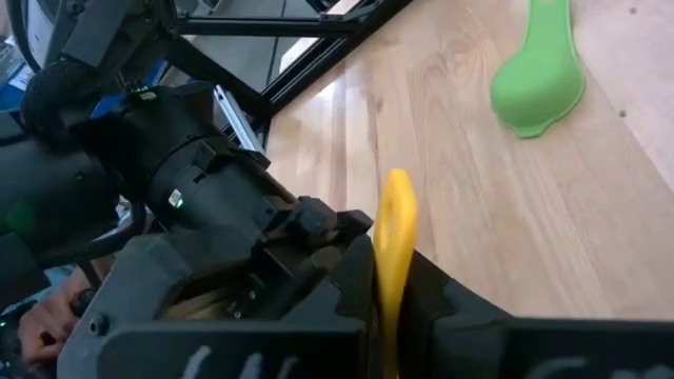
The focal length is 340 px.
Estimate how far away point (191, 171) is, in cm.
15.5
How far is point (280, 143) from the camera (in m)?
0.551
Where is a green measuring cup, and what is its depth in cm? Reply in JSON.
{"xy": [539, 79], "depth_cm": 22.7}
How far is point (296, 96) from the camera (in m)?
0.580
